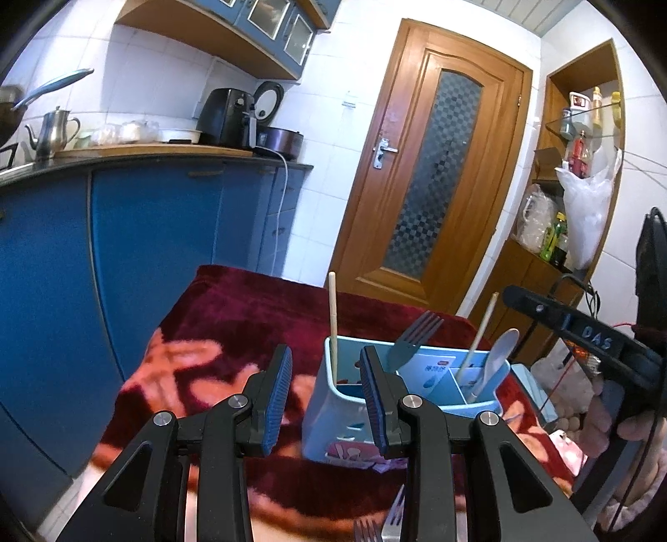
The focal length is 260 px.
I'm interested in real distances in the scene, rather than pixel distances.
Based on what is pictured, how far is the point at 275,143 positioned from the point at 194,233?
73.1 centimetres

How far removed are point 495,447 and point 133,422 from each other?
0.265m

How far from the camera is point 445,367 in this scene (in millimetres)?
218

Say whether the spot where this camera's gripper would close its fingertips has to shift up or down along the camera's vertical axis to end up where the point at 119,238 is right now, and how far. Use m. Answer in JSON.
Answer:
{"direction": "up", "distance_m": 0.139}

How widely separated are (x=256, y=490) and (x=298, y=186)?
4.721 ft

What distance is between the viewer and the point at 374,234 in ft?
4.698

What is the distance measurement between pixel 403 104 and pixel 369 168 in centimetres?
43.3

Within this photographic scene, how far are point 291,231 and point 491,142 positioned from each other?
4.353ft

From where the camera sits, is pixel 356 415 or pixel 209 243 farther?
pixel 209 243

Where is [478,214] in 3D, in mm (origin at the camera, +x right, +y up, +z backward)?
(852, 404, -1238)

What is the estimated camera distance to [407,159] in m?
1.224

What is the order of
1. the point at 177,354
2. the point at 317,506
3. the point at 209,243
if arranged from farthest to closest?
the point at 209,243, the point at 177,354, the point at 317,506

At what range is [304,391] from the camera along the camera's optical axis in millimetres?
265

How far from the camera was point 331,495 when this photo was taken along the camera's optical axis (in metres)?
0.163

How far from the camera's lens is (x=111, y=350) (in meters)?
0.481

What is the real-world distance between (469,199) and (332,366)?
1417 millimetres

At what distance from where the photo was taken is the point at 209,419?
0.212 ft

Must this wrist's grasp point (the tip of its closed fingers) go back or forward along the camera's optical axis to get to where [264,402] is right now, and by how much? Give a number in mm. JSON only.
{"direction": "back", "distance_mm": 54}

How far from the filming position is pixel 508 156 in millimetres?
1053

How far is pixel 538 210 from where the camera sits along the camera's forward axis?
89.9 cm

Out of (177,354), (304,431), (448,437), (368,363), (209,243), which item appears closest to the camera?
(448,437)

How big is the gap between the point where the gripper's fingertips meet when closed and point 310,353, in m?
0.200

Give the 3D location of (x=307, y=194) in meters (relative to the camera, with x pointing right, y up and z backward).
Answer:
(-0.122, 0.540, -1.462)

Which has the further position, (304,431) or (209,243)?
(209,243)

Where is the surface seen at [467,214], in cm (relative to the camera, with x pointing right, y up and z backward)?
(78.2, 40.2, -126.0)

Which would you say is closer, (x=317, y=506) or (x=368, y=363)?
(x=368, y=363)

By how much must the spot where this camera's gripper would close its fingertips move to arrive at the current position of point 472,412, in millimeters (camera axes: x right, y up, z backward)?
(109, -61, -24)
